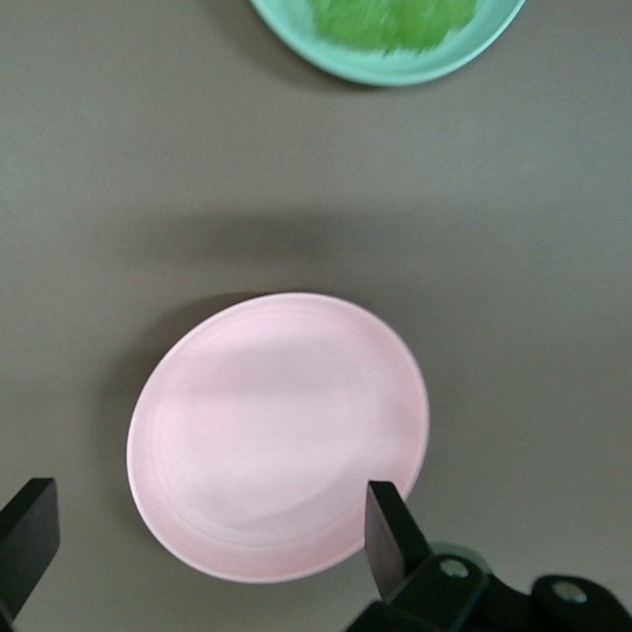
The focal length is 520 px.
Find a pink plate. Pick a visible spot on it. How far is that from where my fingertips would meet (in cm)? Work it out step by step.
Where the fingertips would meet: pixel (211, 511), depth ≈ 16.4 cm
Pink plate: pixel (289, 402), depth ≈ 34.9 cm
Forward = object depth - fingertip depth = 34.9 - 16.4 = 18.5 cm
Right of the fingertips ≈ 4.0 cm
Down from the fingertips ≈ -0.4 cm
Total distance = sqrt(forward^2 + right^2 + down^2) = sqrt(18.5^2 + 4.0^2 + (-0.4)^2) = 18.9 cm
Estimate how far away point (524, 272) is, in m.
0.37
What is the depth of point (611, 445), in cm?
42.1
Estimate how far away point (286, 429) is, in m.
0.35
